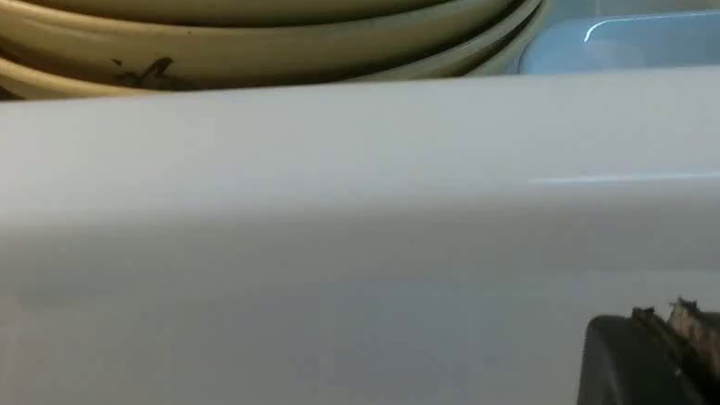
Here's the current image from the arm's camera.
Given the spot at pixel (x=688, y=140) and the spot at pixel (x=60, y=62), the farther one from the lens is the spot at pixel (x=60, y=62).
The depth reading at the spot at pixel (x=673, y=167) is 111 millimeters.
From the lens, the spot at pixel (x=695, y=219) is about 113 millimeters away.
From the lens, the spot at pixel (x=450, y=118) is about 118 millimeters away.
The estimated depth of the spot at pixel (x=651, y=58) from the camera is 265 millimeters.
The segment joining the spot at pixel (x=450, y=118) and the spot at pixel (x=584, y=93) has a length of 19 millimeters.
